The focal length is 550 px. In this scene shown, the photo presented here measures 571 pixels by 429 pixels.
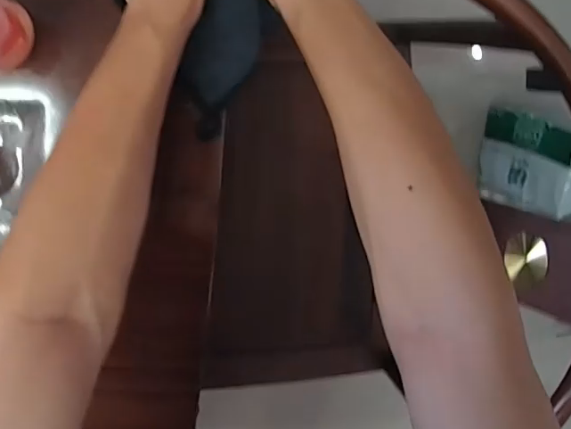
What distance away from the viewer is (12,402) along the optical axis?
0.212 metres

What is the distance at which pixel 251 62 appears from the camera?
449mm

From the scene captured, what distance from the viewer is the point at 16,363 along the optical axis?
22.3cm

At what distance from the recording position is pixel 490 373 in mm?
232

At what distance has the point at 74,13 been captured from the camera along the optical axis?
0.398 meters

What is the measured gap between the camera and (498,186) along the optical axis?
126.1 centimetres

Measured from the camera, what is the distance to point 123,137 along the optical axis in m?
0.303

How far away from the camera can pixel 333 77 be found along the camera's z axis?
12.84 inches

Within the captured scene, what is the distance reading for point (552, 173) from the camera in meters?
1.055
